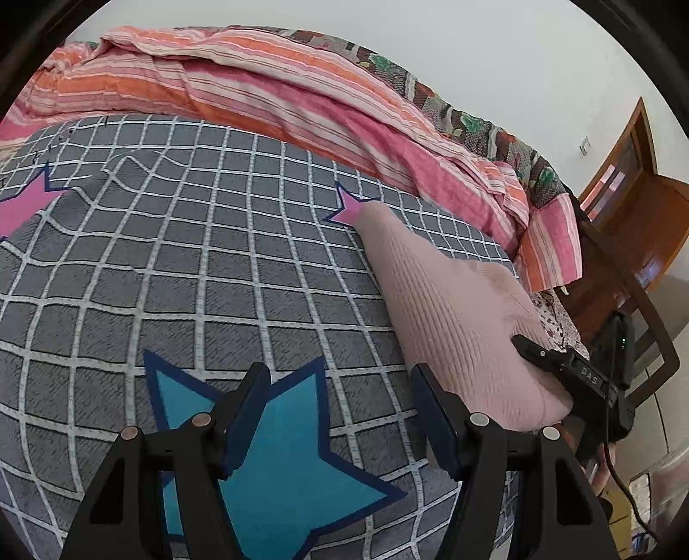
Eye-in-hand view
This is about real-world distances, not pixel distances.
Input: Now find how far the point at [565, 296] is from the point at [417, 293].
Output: I get 81.3 cm.
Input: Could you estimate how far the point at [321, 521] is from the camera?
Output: Roughly 11.1 cm from the viewpoint.
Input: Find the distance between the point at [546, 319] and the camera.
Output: Close to 51.0 cm.
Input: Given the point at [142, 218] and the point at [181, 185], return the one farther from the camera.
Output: The point at [181, 185] is further.
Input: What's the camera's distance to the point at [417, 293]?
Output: It's about 22.1 cm away.
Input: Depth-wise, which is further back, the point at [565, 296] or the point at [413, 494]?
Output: The point at [565, 296].
